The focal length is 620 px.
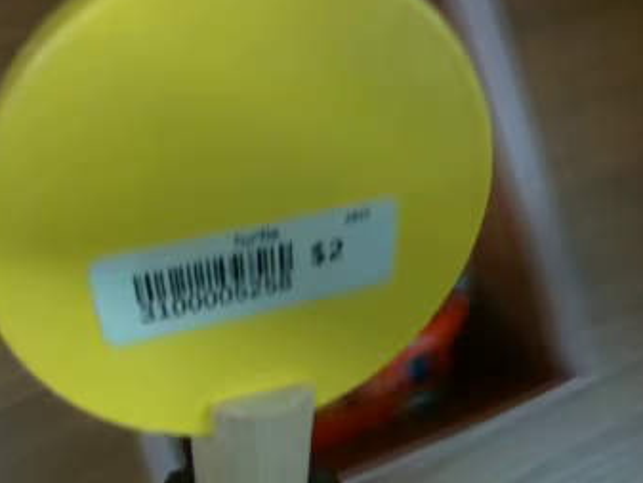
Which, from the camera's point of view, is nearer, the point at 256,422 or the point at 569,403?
the point at 256,422

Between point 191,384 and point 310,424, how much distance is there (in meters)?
0.016

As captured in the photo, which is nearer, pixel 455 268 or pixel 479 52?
pixel 455 268

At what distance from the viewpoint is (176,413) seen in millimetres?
65

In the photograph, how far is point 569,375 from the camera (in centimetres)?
29.5

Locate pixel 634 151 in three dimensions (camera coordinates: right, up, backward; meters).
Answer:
(0.205, 0.058, -0.434)

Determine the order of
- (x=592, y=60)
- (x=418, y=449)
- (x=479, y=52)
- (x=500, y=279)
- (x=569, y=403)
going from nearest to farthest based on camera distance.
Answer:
(x=418, y=449) → (x=479, y=52) → (x=500, y=279) → (x=569, y=403) → (x=592, y=60)

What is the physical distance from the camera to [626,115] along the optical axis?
434 millimetres

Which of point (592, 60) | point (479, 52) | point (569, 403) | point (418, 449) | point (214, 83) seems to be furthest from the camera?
point (592, 60)

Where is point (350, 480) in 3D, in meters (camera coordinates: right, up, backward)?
(0.011, -0.092, -0.234)

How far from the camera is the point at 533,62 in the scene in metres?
0.409

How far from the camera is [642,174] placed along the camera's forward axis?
43.4 cm

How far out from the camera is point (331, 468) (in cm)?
24.3

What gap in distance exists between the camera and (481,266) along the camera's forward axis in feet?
1.045

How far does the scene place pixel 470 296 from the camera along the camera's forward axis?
12.92 inches

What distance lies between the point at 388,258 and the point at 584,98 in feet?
1.319

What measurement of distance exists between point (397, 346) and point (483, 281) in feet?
0.847

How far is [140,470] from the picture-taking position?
11.52 inches

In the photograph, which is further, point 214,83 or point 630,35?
point 630,35

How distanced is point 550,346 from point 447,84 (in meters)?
0.265

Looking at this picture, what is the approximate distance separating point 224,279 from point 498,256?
10.46 inches

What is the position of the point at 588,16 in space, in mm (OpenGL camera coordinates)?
(172, 146, -431)

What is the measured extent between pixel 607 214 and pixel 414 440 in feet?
0.788
